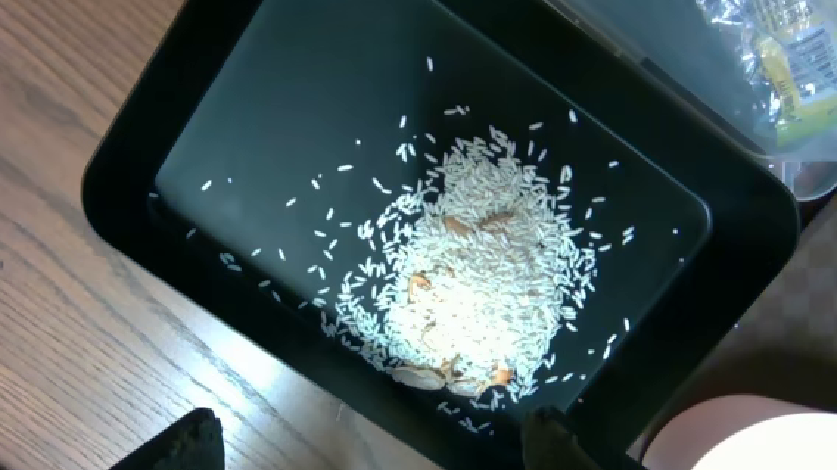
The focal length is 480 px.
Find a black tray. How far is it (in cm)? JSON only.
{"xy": [324, 77], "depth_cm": 23.5}
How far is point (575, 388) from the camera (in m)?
0.255
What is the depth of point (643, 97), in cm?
20.6
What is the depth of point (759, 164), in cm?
20.1
